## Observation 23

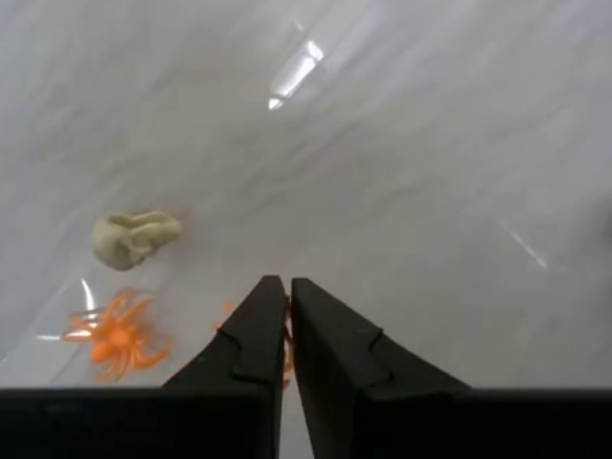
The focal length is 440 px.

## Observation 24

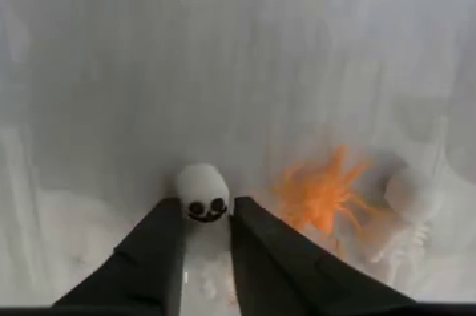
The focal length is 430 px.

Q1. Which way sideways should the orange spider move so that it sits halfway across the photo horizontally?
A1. Left

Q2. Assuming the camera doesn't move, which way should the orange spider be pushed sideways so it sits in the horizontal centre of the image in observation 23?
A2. Right

